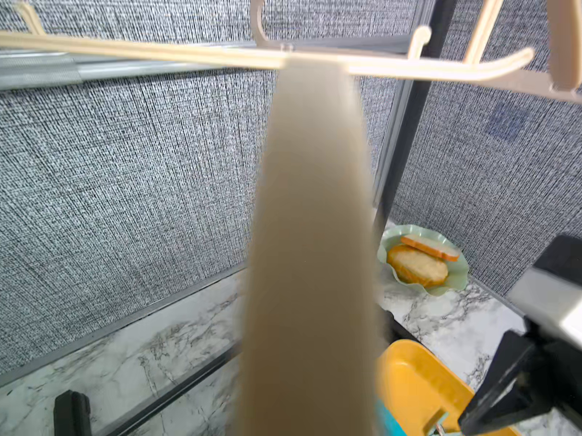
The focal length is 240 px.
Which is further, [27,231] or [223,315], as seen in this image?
[223,315]

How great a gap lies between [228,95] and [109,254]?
14.73 inches

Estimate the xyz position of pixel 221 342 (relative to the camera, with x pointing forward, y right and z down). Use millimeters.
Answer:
(510, -143, 244)

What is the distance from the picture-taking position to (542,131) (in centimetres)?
48.0

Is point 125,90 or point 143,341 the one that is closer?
point 125,90

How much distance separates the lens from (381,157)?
2.626 feet

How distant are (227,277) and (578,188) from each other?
77.2cm

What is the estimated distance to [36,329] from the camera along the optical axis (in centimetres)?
48.9

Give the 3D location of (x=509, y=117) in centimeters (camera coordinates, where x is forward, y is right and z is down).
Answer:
(51.8, 47.6, -20.5)

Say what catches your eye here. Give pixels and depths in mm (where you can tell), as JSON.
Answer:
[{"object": "hanger", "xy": [311, 265]}, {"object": "tray", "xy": [417, 377]}, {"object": "green plate", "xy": [437, 291], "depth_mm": 573}]

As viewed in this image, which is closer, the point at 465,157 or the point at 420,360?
the point at 420,360

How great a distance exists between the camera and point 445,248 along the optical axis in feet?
1.948

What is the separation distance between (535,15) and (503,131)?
7.72 inches

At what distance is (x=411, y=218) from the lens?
31.17 inches

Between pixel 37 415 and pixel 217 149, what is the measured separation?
1.731 ft

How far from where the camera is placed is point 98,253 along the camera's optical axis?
48.5cm

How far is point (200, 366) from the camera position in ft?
1.548

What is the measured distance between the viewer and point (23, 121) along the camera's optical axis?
0.348 meters
